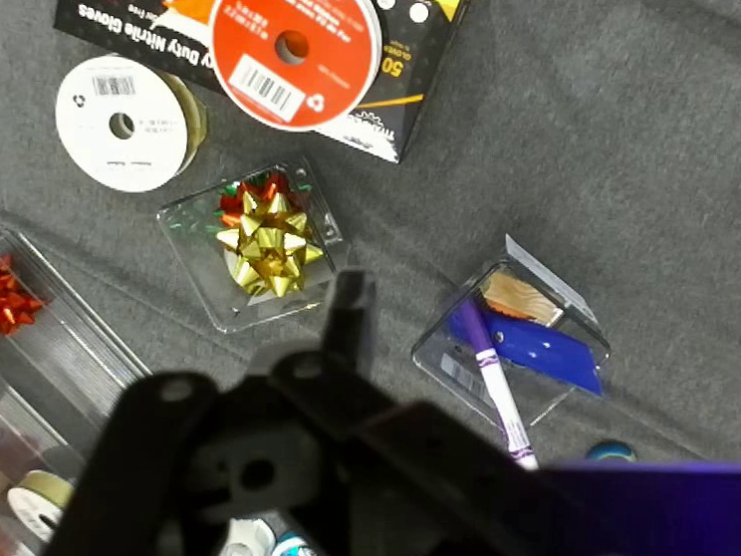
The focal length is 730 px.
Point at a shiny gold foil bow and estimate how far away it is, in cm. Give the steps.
Location: (270, 250)
Edges: (243, 184), (289, 291)
Size in the image = sqrt((289 - 243)^2 + (291 - 184)^2) = 116 px
Actual size: about 7.8 cm
Distance from the camera = focal length * actual size / size in the image = 730 * 7.8 / 116 = 49.1 cm
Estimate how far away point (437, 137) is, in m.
0.526
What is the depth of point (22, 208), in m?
0.592
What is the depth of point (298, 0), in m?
0.433
